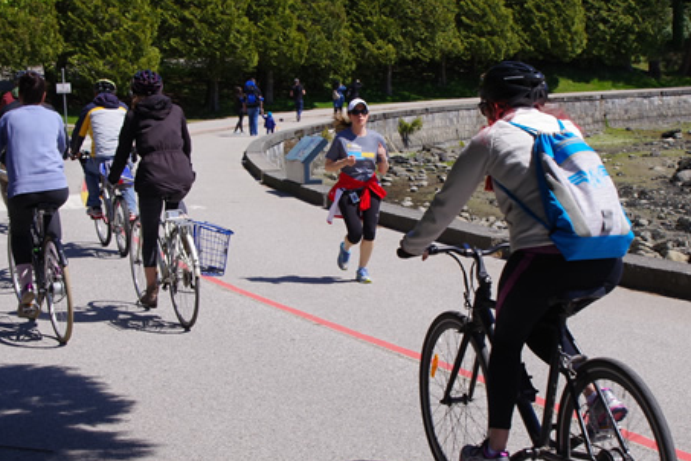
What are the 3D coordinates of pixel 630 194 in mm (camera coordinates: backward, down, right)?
(-26686, -858, 6858)

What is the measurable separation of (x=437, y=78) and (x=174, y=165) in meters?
53.2

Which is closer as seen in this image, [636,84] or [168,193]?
[168,193]

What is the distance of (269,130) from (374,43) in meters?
18.0

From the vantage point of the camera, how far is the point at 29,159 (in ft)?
26.7

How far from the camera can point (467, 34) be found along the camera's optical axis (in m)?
57.6

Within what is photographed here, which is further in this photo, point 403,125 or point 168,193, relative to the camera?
point 403,125

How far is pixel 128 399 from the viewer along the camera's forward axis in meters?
6.82

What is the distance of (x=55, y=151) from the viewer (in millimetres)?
8248

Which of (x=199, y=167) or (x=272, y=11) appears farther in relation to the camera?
(x=272, y=11)

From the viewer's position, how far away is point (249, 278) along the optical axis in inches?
443

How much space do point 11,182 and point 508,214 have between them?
15.9ft

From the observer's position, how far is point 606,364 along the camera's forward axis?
4205 mm

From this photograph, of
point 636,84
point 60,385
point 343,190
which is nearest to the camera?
point 60,385

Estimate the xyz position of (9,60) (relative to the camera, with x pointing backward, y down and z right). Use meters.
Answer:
(-40.59, -6.22, -12.28)

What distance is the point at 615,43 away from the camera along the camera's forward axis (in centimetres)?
6402

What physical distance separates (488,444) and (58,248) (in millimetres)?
4547

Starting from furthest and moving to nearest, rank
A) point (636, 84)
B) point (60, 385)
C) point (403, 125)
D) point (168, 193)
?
point (636, 84), point (403, 125), point (168, 193), point (60, 385)

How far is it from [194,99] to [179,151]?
41.2 meters

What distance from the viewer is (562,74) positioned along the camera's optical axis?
6592cm

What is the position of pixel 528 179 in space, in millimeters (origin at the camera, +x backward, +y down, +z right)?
(-4299, -197, 709)

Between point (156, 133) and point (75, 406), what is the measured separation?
8.73 ft

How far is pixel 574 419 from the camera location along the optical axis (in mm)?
4404
